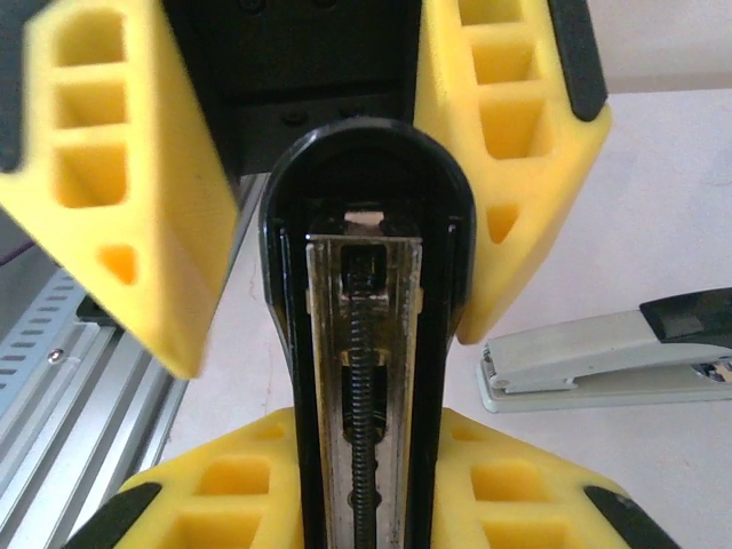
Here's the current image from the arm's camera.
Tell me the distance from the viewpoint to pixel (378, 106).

~12.1 centimetres.

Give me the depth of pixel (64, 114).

~6.9 centimetres.

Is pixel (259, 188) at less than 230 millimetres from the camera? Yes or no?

No.

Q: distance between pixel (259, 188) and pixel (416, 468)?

~40.0 centimetres.

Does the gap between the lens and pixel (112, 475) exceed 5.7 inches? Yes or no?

Yes.

